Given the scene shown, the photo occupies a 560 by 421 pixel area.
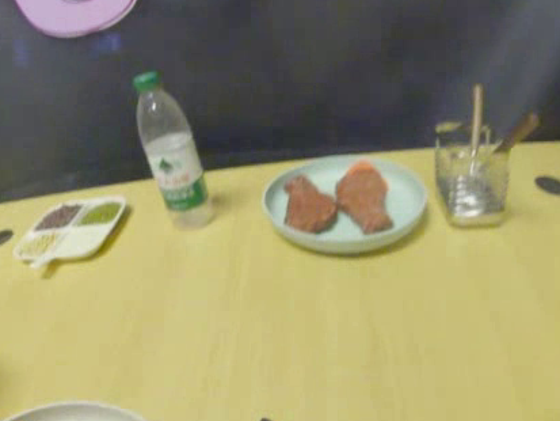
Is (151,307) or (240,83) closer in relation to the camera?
(151,307)

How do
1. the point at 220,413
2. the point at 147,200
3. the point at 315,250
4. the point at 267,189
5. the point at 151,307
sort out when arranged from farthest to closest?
1. the point at 147,200
2. the point at 267,189
3. the point at 315,250
4. the point at 151,307
5. the point at 220,413

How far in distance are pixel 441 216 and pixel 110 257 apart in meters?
0.428

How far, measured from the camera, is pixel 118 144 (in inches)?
32.55

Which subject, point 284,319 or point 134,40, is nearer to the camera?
point 284,319

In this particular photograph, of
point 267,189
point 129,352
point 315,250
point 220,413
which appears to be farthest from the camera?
point 267,189

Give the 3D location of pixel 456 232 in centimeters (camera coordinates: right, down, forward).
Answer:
(21.6, 2.4, 51.1)

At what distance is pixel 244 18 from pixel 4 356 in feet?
2.158

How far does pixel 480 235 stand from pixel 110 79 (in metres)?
0.669

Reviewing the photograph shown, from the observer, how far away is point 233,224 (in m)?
0.580

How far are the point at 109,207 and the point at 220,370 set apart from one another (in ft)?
1.269

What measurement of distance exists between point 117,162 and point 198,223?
1.218 feet

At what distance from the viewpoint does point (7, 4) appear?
2.100 ft

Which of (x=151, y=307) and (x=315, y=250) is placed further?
(x=315, y=250)

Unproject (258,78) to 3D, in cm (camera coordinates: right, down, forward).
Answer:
(-2.5, -25.8, 73.2)

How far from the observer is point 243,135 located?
801 millimetres

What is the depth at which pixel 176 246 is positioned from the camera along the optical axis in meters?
0.545

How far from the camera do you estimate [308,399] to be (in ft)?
1.059

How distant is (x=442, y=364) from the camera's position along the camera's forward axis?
1.124 ft

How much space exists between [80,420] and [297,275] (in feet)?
0.902

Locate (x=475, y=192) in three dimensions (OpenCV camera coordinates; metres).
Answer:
(0.242, -0.032, 0.508)

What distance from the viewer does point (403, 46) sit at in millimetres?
672

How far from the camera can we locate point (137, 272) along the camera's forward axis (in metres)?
0.499
